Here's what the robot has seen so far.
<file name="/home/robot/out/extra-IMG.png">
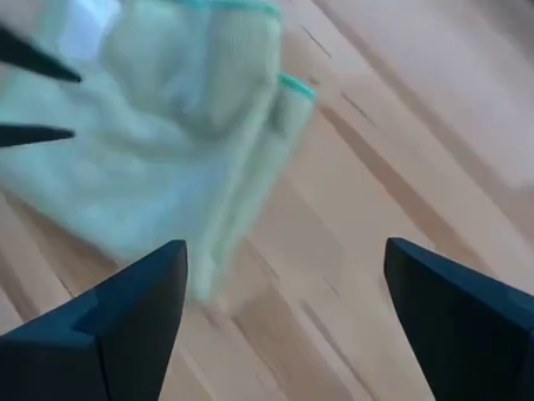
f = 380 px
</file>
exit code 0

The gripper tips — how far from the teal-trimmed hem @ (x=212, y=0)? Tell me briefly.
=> Roughly 21.9 centimeters.
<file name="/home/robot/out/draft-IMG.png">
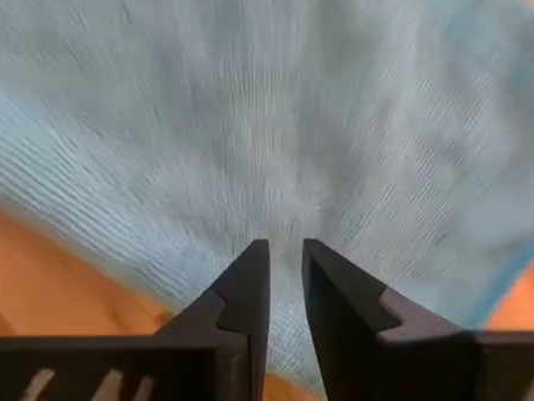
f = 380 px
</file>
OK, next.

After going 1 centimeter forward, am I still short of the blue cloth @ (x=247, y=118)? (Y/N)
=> Y
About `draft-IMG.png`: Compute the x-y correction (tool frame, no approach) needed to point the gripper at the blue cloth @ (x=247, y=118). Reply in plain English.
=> Needs 1.2 centimeters to the left and 3.3 centimeters up to point at the blue cloth @ (x=247, y=118).
